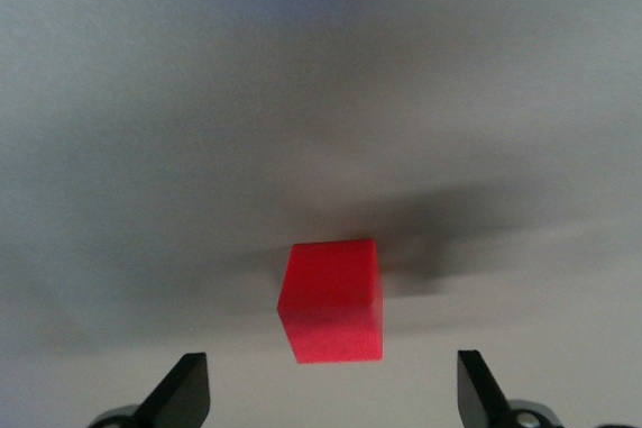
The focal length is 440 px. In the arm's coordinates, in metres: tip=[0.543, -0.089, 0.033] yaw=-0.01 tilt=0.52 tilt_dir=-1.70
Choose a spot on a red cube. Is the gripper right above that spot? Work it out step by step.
Red cube: pixel (330, 299)
Going straight down, the gripper lands at: (335, 345)
Gap right in the image ≈ -0.001 m
Gap up in the image ≈ 0.020 m
Image right, in the arm's axes = (cos(yaw), sin(yaw)) = (cos(-0.01), sin(-0.01)) = (1.000, -0.010)
Image up, in the arm's axes = (-sin(yaw), cos(yaw)) = (0.010, 1.000)
Move = gap right * image right + gap up * image up = -0.001 * (1.000, -0.010) + 0.020 * (0.010, 1.000) = (-0.001, 0.020) m
Target = tip + move = (0.543, -0.089) + (-0.001, 0.020) = (0.542, -0.069) m
Distance to move = sqrt((-0.001)^2 + 0.020^2) = 0.02002 m
Lined up (within 0.02 m)? 0.02002 >= 0.02, so no
